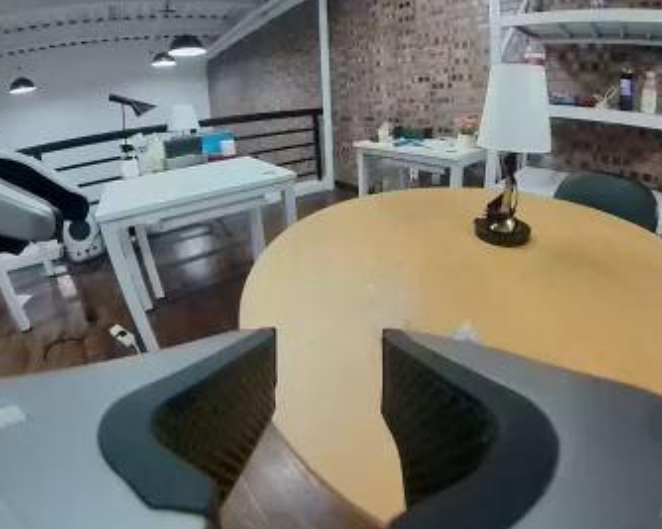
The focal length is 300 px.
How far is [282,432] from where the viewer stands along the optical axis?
314 mm

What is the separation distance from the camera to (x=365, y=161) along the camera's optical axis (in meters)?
2.02

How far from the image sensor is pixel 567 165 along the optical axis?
5.220ft

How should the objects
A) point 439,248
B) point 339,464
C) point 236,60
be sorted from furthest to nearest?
point 236,60 > point 439,248 > point 339,464

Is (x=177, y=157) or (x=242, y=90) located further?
(x=242, y=90)

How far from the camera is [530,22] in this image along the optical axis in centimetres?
91.4

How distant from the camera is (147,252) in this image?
1615mm

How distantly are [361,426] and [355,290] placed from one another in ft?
0.83

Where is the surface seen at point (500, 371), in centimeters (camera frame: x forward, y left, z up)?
(8.0, -4.7, -3.2)

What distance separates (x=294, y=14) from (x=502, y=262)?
4084 mm

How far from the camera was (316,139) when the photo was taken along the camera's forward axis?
11.227 ft

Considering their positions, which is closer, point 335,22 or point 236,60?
point 335,22

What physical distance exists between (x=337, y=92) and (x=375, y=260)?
306.9 centimetres

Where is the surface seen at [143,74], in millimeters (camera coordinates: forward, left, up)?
(4658, 3894, 3640)

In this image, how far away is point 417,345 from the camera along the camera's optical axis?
10.2 cm

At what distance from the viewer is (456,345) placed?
0.329ft

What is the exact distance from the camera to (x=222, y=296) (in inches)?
72.75

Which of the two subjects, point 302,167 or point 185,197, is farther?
point 302,167

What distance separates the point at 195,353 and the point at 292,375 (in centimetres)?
31.4

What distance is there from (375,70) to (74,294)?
3159 millimetres

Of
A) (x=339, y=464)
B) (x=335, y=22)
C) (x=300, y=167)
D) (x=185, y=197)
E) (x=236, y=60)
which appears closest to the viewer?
(x=339, y=464)

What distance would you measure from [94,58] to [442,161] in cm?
664.2

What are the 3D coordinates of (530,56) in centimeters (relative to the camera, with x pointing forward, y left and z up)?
(100.6, -94.7, 91.4)
